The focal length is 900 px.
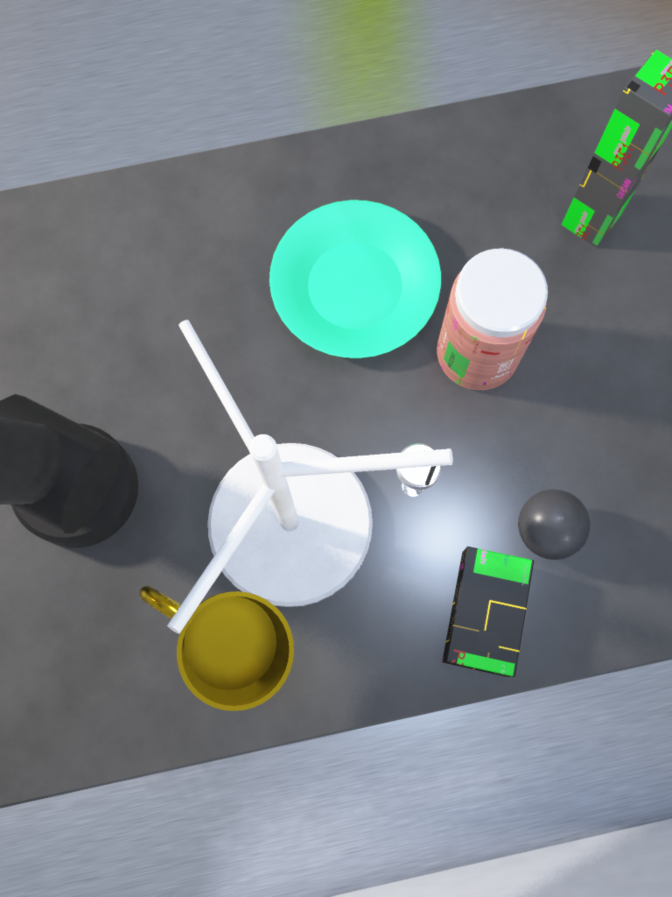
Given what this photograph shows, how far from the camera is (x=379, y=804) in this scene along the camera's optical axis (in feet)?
4.559

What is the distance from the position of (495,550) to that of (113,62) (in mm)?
1398

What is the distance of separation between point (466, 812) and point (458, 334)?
0.949 metres

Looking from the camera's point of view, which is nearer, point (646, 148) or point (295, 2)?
point (646, 148)

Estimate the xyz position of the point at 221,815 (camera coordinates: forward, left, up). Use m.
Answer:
(1.388, 0.176, -0.564)

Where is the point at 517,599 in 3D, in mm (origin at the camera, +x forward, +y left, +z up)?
(708, -142, -118)

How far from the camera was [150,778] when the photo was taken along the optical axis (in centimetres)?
140.4

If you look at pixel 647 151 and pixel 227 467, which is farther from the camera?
pixel 227 467

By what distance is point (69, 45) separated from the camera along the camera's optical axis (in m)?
1.744

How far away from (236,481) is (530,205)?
37.2 cm

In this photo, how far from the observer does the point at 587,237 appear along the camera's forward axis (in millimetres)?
817

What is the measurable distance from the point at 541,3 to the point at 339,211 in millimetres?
1207

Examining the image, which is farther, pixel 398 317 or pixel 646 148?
pixel 398 317

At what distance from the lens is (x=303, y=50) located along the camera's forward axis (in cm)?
173.4

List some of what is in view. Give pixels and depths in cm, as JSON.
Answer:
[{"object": "jar", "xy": [491, 318], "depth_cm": 66.1}, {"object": "mug", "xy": [230, 648], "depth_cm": 65.8}]

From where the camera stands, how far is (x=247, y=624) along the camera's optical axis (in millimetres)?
663

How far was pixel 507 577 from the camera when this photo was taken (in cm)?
71.3

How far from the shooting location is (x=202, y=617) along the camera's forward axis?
659 mm
